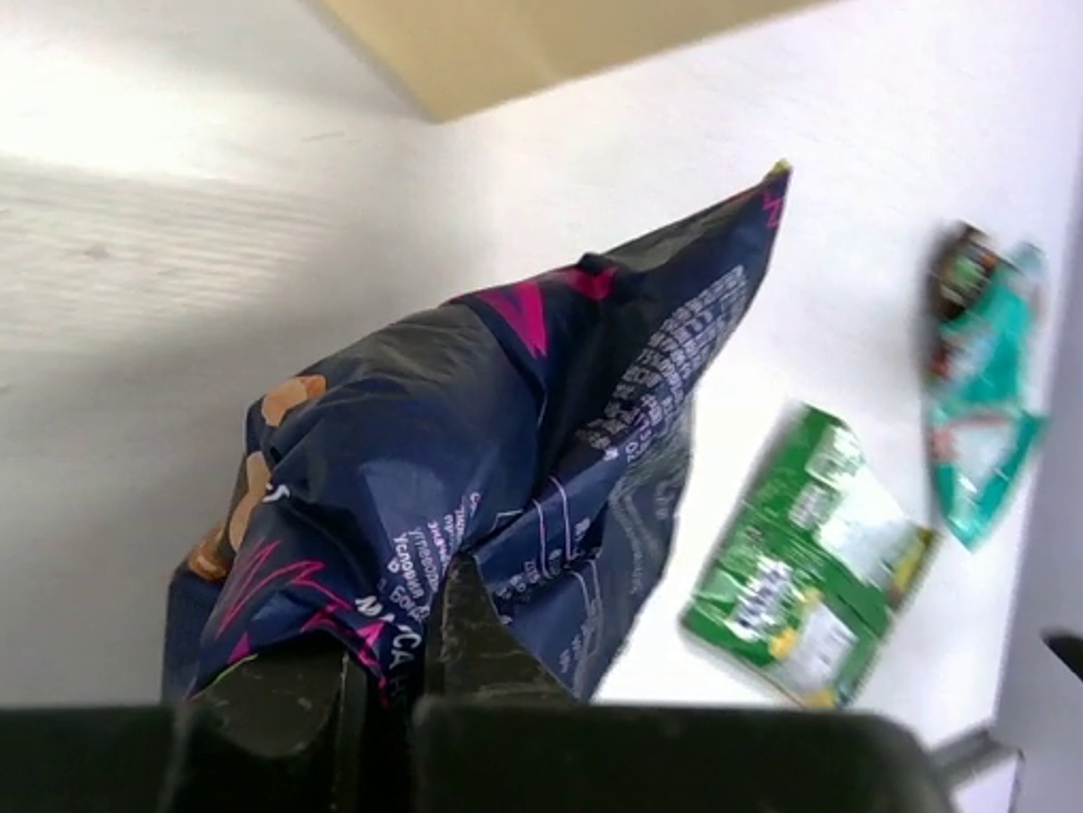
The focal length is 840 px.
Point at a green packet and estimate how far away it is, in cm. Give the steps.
Location: (811, 575)
Edge pixels: (759, 670), (869, 469)
Size in pixels = √((869 − 759)² + (670 − 469)²) = 229 px
Physical size ≈ 11.7 cm
Depth = focal length × physical size / size in pixels = 840 × 11.7 / 229 = 42.9 cm
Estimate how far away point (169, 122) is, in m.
0.225
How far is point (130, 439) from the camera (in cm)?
23.1
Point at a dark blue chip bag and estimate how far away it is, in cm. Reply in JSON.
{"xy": [509, 426], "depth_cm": 13.9}
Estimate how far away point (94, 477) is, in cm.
22.6
